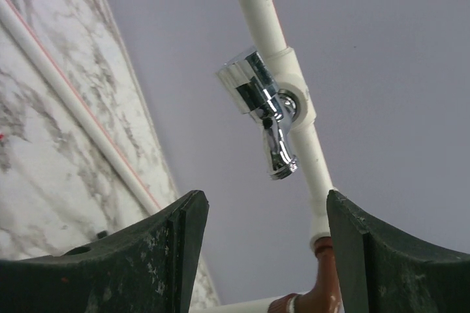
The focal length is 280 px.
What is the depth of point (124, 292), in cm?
6.9
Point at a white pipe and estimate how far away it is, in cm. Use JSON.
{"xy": [34, 57], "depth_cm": 43.2}
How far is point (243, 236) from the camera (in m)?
0.703
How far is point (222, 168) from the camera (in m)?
0.678
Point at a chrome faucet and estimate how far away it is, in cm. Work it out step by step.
Location: (263, 101)
Edges: (239, 55), (297, 165)
Size in pixels = √((297 − 239)² + (165 − 55)²) = 124 px
Real size ≈ 6.9 cm
Depth = focal length × real size ÷ size in pixels = 280 × 6.9 ÷ 124 = 15.6 cm
